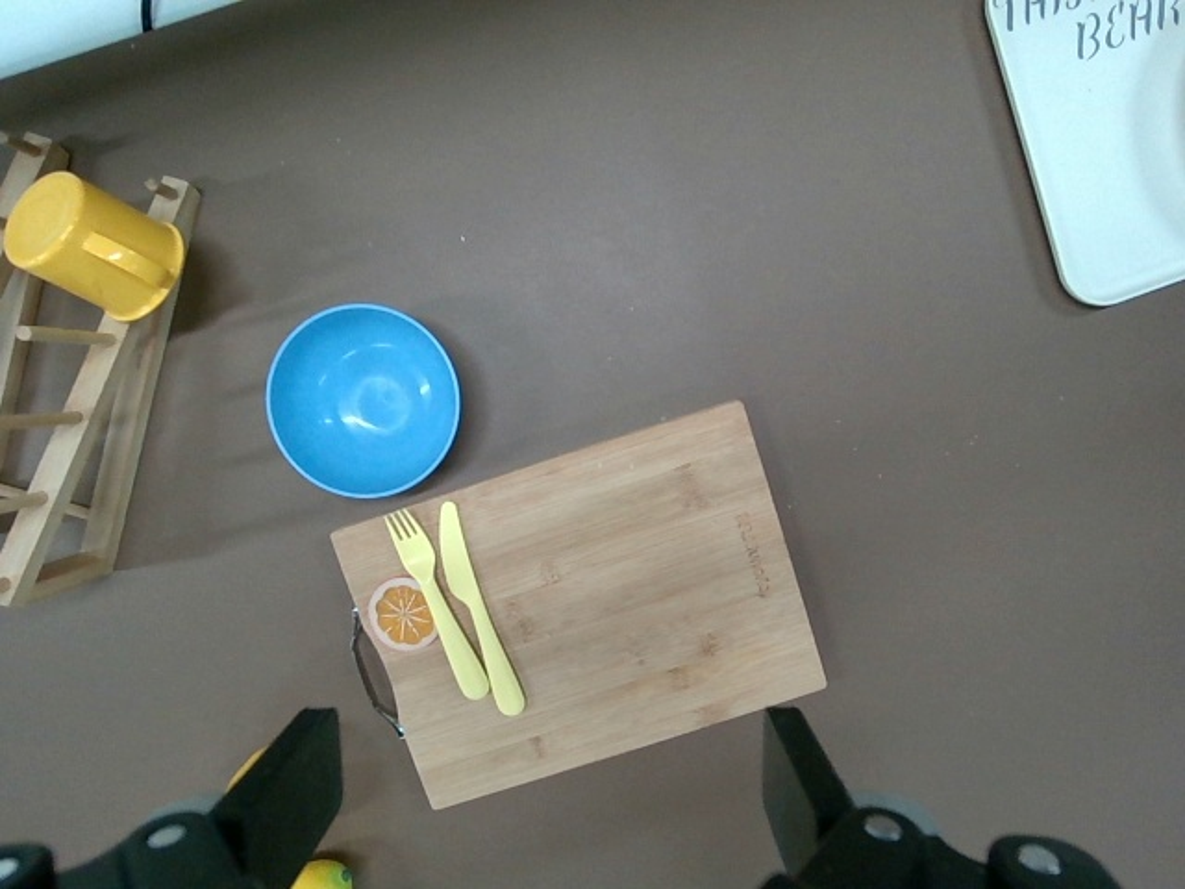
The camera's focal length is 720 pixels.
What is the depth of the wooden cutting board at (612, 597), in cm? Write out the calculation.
True span ≈ 31.8 cm
Edges: (388, 668), (783, 543)
Span in pixels = sqrt((783 - 388)^2 + (668 - 543)^2) = 414 px
Distance = focal length * true span / span in pixels = 720 * 31.8 / 414 = 55.3 cm
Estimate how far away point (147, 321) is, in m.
0.516
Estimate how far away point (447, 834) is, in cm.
58.0
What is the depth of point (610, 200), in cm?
53.7
